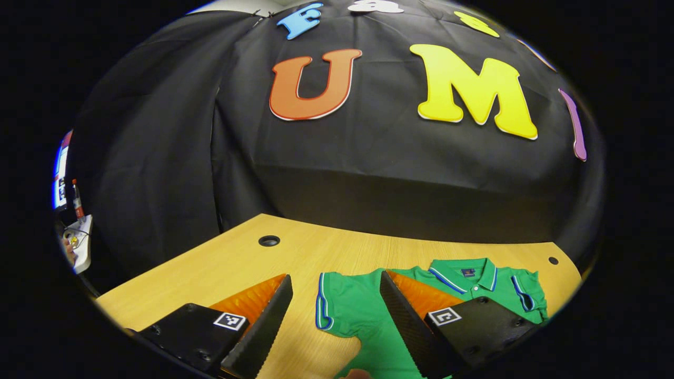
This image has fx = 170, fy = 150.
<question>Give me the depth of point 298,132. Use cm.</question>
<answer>Estimated at 40.9 centimeters.</answer>
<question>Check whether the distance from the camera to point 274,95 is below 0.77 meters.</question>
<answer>Yes.</answer>
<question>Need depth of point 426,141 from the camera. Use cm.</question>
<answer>Depth: 32.3 centimeters.</answer>
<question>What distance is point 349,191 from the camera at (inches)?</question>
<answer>16.5 inches from the camera.</answer>
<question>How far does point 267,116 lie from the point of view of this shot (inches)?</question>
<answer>That's 16.6 inches.</answer>
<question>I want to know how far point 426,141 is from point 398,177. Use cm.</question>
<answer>Estimated: 11.6 centimeters.</answer>
